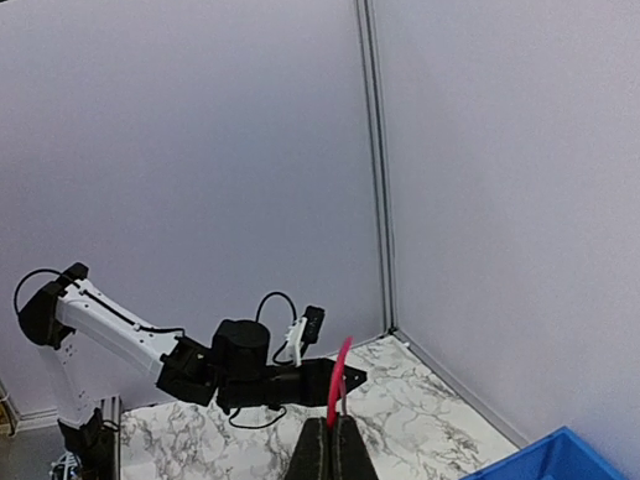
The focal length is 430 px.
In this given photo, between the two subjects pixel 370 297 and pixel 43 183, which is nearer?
pixel 43 183

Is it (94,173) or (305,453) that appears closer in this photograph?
(305,453)

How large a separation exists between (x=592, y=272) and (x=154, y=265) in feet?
2.683

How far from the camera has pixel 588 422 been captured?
524 mm

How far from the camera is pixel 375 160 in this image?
3.247 feet

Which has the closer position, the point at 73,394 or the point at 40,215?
the point at 73,394

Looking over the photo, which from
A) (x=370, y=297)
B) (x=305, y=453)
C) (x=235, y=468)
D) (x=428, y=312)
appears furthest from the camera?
(x=370, y=297)

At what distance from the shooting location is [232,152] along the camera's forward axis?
872mm

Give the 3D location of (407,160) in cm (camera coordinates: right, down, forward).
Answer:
(18.7, -16.9, 88.6)

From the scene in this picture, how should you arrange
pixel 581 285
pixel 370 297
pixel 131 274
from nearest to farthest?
1. pixel 581 285
2. pixel 131 274
3. pixel 370 297

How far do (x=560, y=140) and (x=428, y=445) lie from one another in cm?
57.0

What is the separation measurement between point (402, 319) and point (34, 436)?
3.184 feet

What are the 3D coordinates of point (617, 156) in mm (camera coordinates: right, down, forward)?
(355, -96, 418)

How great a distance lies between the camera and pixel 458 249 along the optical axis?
2.567ft

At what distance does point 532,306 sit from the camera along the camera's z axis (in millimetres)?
616

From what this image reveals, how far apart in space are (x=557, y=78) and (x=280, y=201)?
62.9 centimetres

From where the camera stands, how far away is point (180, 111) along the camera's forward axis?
80.8cm

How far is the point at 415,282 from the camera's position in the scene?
97.8 cm

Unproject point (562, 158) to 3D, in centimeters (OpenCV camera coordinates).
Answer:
(32.6, -10.6, 50.3)

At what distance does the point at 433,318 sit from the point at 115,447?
75.1 cm

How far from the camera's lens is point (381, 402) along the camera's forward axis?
84.8cm

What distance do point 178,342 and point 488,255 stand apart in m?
0.520

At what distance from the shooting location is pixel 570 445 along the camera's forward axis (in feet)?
1.736
